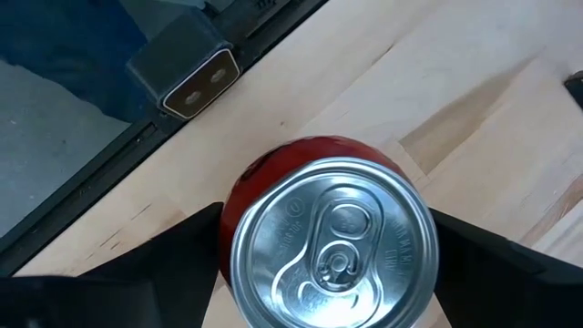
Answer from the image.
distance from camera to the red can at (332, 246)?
Approx. 7.6 cm
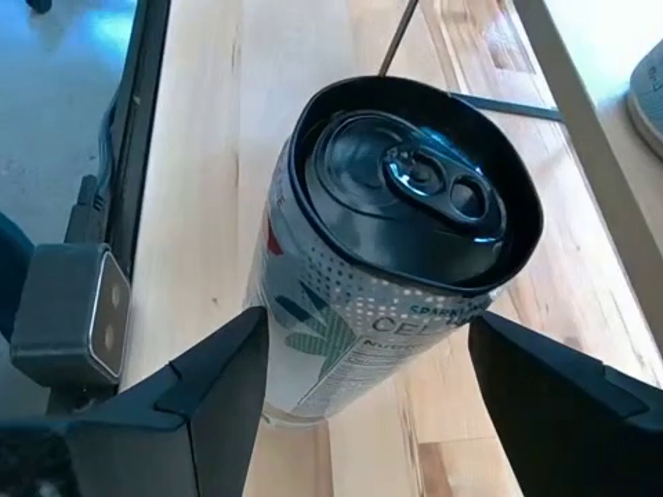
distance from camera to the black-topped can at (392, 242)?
Approx. 8.8 cm
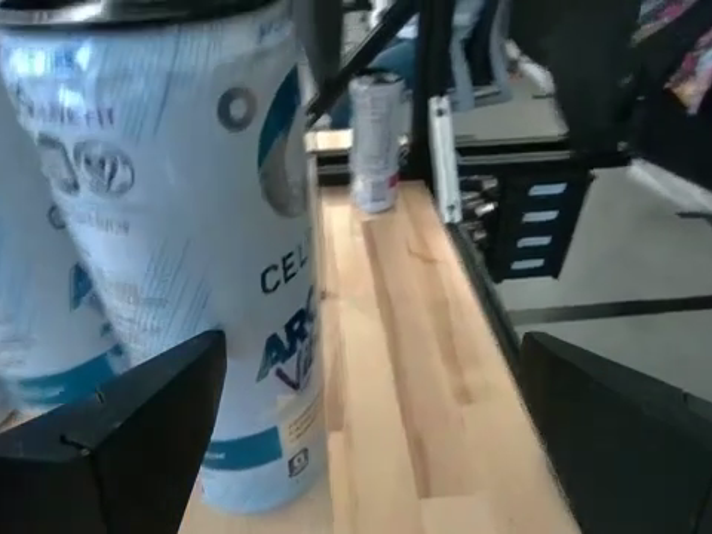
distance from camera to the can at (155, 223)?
Approx. 9.3 cm
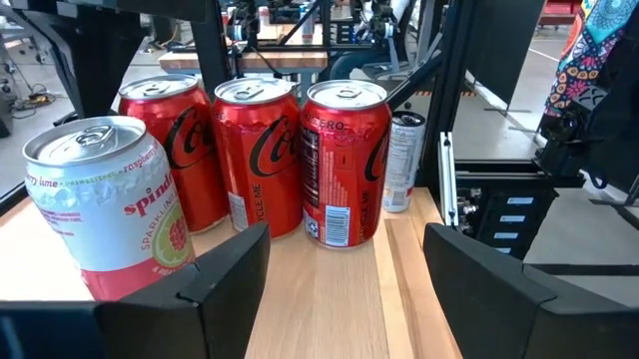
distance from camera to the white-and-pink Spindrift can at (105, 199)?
Approx. 15.6 cm
